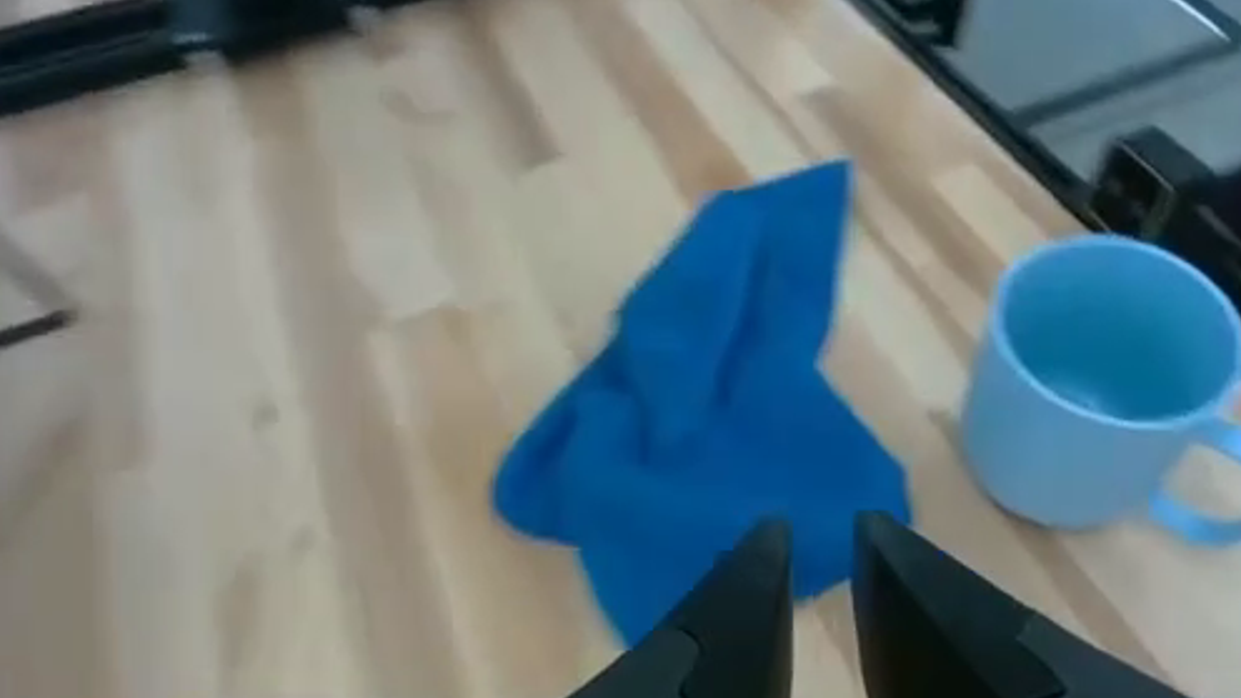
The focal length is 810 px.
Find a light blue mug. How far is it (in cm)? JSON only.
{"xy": [1114, 351], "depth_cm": 34.1}
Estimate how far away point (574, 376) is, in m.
0.40
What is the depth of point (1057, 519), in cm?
32.2
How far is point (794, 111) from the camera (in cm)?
50.5
